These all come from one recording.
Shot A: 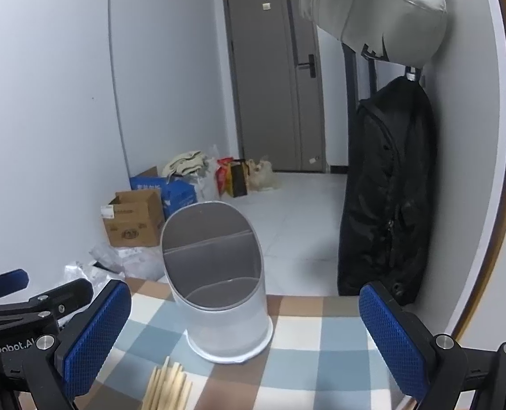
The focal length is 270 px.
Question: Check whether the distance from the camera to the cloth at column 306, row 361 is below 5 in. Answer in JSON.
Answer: {"value": false}

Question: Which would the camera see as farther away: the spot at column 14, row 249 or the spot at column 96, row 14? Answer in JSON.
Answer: {"value": "spot at column 96, row 14"}

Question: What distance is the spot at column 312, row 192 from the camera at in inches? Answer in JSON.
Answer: {"value_in": 79.3}

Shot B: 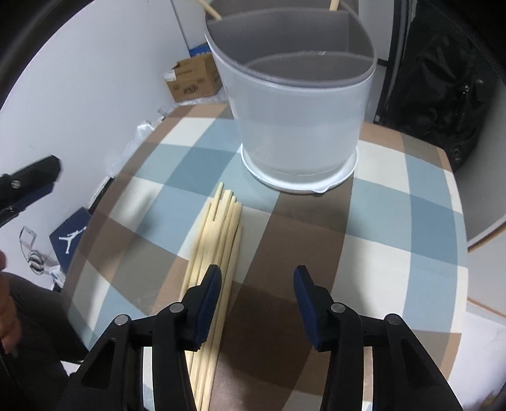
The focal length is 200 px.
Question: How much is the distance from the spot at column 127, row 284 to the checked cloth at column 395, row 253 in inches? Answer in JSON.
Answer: {"value_in": 9.2}

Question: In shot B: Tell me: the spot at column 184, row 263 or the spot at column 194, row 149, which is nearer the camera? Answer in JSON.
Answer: {"value": "spot at column 184, row 263"}

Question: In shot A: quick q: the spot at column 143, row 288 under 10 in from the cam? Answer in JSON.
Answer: {"value": false}

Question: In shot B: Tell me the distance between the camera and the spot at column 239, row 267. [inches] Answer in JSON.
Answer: {"value_in": 5.5}

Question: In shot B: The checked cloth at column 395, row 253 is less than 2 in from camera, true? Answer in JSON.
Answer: {"value": false}

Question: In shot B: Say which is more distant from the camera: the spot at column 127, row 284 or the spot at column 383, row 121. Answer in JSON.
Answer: {"value": "spot at column 383, row 121"}

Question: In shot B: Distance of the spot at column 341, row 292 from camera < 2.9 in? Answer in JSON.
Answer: {"value": false}

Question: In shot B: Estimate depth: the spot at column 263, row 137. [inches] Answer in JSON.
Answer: {"value_in": 4.6}

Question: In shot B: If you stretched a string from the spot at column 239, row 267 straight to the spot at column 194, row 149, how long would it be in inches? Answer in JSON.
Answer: {"value_in": 6.1}

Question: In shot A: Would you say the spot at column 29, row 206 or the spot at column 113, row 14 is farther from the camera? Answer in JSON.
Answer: {"value": "spot at column 113, row 14"}

